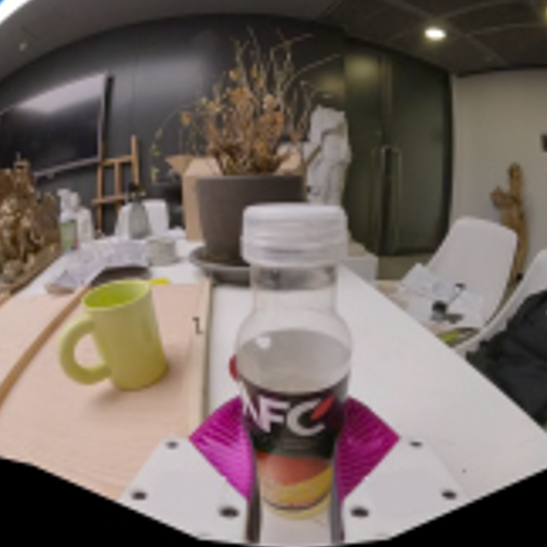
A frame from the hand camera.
Which lies at the greater depth: point (238, 271) or point (194, 491)? Answer in JSON. Answer: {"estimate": "point (238, 271)"}
Looking at this photo, is point (177, 474) farther from the camera than point (312, 437)? Answer in JSON. Answer: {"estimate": false}
I want to know how far point (180, 251) is from the camera. I need it in cm. Answer in JSON. Answer: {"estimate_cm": 82.3}
distance from camera to point (89, 200) in cm? Answer in JSON. Answer: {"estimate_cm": 227.4}
What distance is point (366, 59) from the camera at in cm? Answer in JSON. Answer: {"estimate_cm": 261.3}
